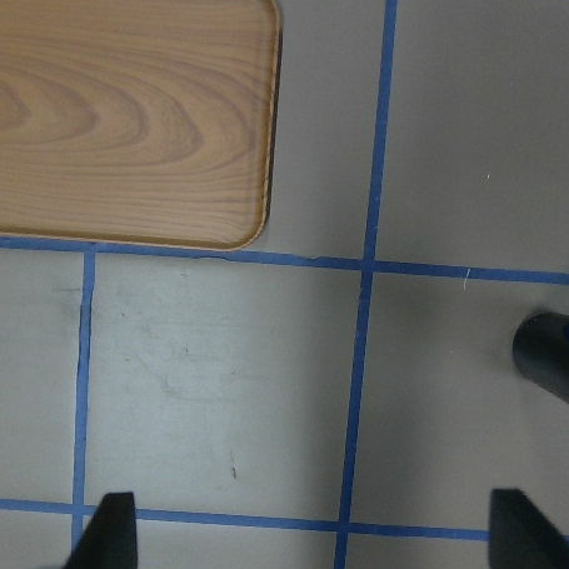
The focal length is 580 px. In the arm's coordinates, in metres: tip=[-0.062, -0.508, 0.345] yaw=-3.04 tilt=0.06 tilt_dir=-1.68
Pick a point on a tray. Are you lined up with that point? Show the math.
Tray: at (108, 118)
Where the gripper would land: (275, 340)
Error right in the image ≈ -0.138 m
Error up in the image ≈ 0.192 m
Image right, in the arm's axes = (cos(yaw), sin(yaw)) = (cos(-3.04), sin(-3.04)) = (-0.995, -0.101)
Image up, in the arm's axes = (-sin(yaw), cos(yaw)) = (0.101, -0.995)
Move = error right * image right + error up * image up = -0.138 * (-0.995, -0.101) + 0.192 * (0.101, -0.995) = (0.157, -0.177) m
Goal = tip + move = (-0.062, -0.508) + (0.157, -0.177) = (0.095, -0.685) m
Distance to move = sqrt(0.157^2 + (-0.177)^2) = 0.237 m
Lined up (within 0.02 m)? 0.237 >= 0.02, so no
